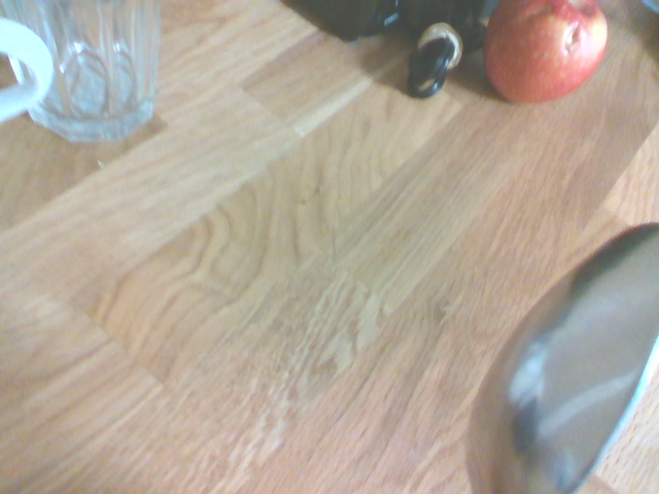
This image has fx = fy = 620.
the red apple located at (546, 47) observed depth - 35.2cm
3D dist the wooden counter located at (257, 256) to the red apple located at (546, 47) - 20.2cm
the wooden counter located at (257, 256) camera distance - 29.2cm
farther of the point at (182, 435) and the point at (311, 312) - the point at (311, 312)
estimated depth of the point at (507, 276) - 31.9cm
